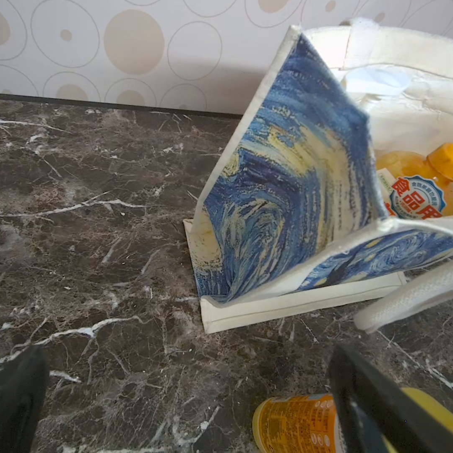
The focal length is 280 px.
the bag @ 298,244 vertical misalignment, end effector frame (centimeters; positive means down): 3.0
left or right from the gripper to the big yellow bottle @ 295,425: right
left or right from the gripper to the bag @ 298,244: right
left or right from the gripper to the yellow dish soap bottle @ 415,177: right
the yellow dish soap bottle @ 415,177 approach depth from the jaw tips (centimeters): 21.3
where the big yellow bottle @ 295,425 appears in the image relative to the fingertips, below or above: below
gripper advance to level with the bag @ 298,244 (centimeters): 10.5
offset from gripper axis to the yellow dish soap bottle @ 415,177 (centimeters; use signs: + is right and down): (24.1, 2.5)
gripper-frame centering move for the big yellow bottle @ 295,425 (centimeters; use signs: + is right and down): (9.1, 17.8)
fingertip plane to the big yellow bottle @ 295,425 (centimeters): 6.9
